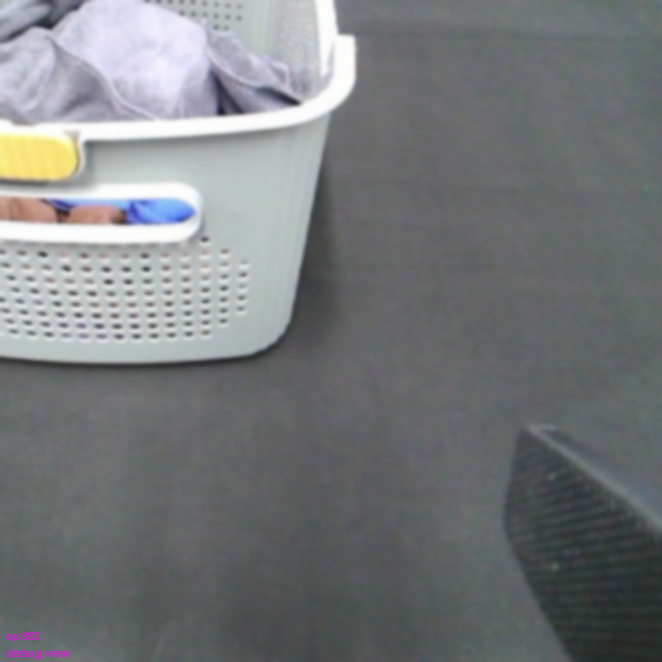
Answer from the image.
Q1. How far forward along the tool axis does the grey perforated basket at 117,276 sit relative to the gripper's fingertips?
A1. 23.4 cm

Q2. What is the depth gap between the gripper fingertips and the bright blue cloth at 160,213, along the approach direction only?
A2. 31.7 cm

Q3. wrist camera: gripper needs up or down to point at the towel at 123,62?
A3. up

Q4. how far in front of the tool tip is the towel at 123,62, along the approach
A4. 43.0 cm

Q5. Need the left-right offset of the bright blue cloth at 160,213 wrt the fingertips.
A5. left 4.3 cm

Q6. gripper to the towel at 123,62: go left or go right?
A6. left

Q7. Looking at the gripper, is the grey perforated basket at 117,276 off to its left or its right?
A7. left

